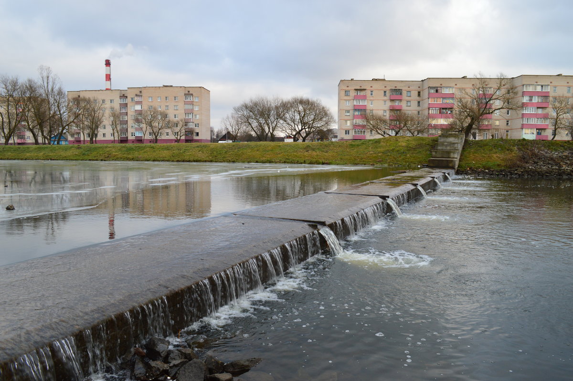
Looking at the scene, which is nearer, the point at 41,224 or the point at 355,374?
the point at 355,374

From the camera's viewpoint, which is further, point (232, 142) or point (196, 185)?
point (232, 142)

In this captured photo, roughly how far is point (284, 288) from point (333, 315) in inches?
33.3

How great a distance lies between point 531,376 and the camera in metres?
2.85

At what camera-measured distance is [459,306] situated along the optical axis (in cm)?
401

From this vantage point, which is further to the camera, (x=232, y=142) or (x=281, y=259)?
(x=232, y=142)

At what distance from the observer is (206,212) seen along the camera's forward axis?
7891 millimetres

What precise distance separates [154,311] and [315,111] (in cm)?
6901

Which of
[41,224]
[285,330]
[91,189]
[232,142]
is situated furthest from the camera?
[232,142]

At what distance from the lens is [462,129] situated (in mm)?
35906

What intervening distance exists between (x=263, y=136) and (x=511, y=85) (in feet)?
136

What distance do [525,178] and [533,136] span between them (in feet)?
231

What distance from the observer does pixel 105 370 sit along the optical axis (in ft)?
9.05

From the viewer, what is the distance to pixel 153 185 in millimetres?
13633

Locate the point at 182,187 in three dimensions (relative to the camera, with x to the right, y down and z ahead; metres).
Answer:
(-3.28, -0.08, 12.84)

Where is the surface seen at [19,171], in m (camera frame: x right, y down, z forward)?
(-14.59, -1.03, 22.22)

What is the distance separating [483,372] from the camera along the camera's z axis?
9.49 ft

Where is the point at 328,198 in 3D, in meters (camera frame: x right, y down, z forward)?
(0.93, 0.19, 9.09)

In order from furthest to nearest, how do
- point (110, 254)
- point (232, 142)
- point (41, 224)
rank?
point (232, 142)
point (41, 224)
point (110, 254)

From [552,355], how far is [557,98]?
85.4 m

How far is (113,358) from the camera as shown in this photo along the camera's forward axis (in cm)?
283

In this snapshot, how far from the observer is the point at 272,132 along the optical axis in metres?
77.1

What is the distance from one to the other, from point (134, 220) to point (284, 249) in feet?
11.0
